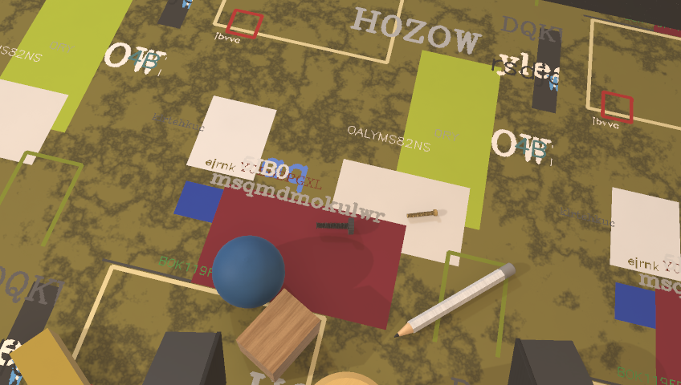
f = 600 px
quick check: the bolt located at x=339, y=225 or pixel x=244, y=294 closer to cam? Pixel x=244, y=294.
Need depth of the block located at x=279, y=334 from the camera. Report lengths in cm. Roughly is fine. Approx. 44 cm.
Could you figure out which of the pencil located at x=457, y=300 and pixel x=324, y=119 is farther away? Pixel x=324, y=119.
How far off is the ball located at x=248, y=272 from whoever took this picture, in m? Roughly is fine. Approx. 0.44 m.
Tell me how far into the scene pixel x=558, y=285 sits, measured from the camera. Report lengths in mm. Approx. 510 mm.
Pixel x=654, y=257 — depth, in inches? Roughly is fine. Approx. 21 in.
